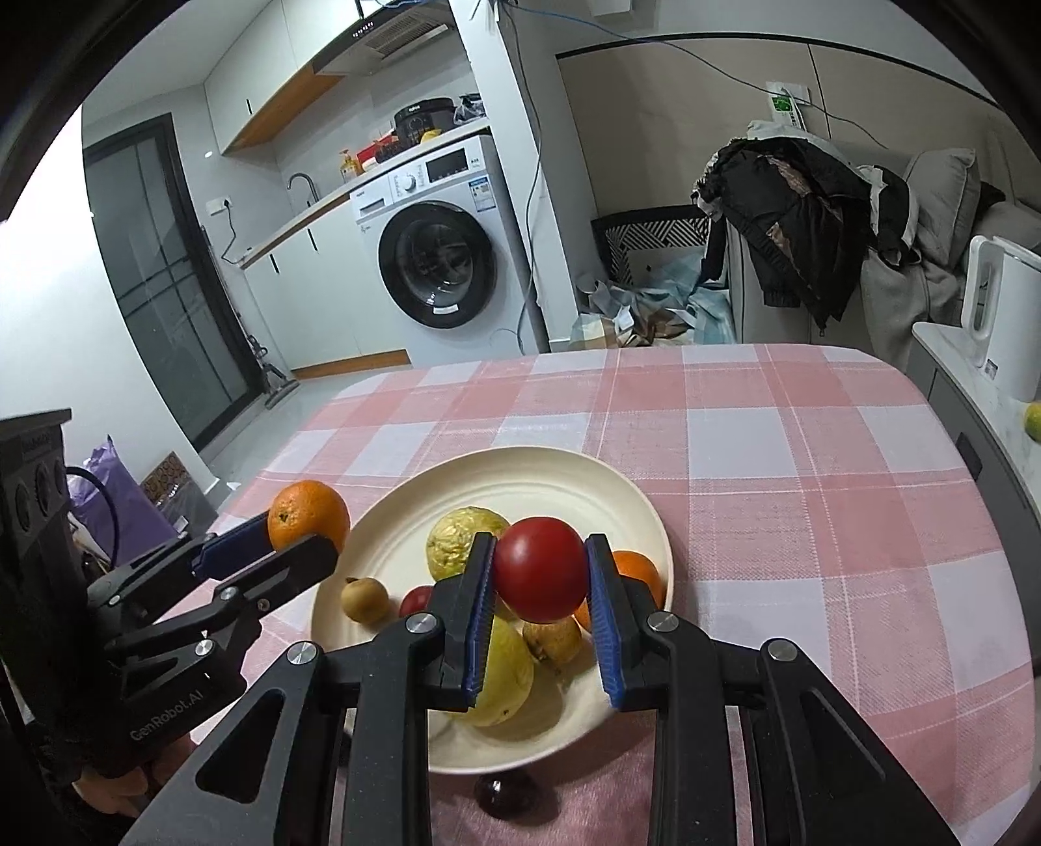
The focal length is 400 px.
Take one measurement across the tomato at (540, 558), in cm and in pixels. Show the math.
Actual size ≈ 3.0 cm
Opposite edges: (540, 517), (540, 623)
Size in pixels = 623 - 517 = 106 px
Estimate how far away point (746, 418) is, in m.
0.26
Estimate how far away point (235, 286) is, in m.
1.91
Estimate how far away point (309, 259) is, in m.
1.69
